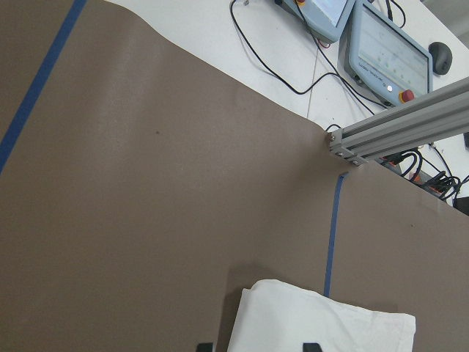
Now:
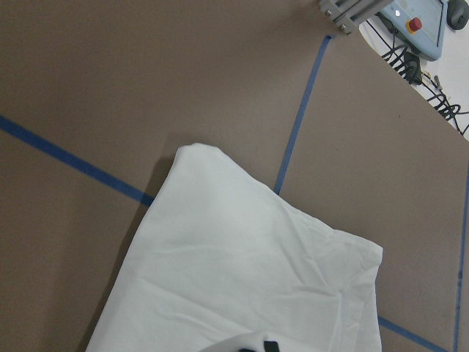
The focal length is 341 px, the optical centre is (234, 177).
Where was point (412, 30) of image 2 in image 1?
[404, 101]
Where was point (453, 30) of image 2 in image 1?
[438, 75]
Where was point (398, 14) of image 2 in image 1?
[390, 89]
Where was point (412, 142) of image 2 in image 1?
[428, 248]
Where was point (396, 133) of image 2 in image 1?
[414, 246]
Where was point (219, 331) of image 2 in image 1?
out of view
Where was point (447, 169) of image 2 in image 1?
[460, 260]
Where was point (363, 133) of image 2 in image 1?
[386, 264]
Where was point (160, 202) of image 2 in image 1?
out of view
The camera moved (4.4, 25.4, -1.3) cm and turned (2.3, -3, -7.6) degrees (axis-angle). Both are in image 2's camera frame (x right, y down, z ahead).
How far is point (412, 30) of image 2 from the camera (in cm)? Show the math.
In image 1: (404, 101)
Lens distortion: small
With the camera's turn undone = (404, 101) rotated by (-2.3, 3, 7.6) degrees = (434, 138)
Disparity in y = 138 - 30 = 108 px
Pixels from centre = 138 - 177 = -39 px
Depth = (focal length * move down - pixels from centre * move ahead) / disparity = (341 * 25.4 - (-39) * (-1.3)) / 108 = (8661.4 - 50.7) / 108 = 8610.7 / 108 = 79.7 cm
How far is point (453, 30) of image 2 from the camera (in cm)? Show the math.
In image 1: (438, 75)
Lens distortion: small
With the camera's turn undone = (438, 75) rotated by (-2.3, 3, 7.6) degrees = (472, 116)
Disparity in y = 116 - 30 = 86 px
Pixels from centre = 116 - 177 = -61 px
Depth = (focal length * move down - pixels from centre * move ahead) / disparity = (341 * 25.4 - (-61) * (-1.3)) / 86 = (8661.4 - 79.3) / 86 = 8582.1 / 86 = 99.8 cm
